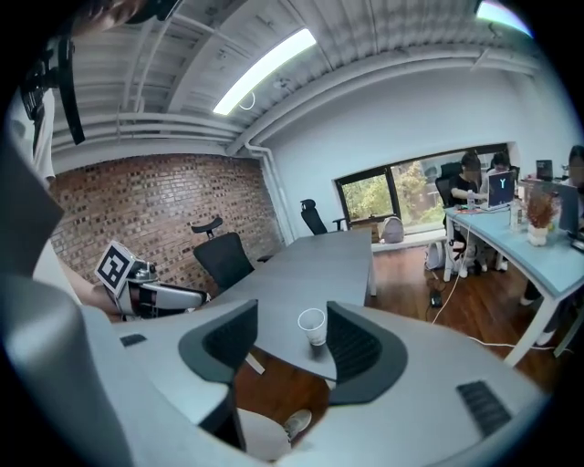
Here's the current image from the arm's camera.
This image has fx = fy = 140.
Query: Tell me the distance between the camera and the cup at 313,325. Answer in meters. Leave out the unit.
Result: 0.35
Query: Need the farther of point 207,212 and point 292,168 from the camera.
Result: point 292,168
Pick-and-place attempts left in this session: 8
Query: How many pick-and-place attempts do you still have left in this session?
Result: I have 8 attempts left.
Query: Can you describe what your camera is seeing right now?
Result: My gripper is around a small cup at a grey table in an office with a brick wall, black office chairs, and people working at a desk by a window.
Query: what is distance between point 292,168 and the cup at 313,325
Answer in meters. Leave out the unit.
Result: 2.56
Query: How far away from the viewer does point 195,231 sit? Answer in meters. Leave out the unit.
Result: 1.16
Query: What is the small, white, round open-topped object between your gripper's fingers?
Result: A cup
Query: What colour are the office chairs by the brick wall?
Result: The office chairs are black.
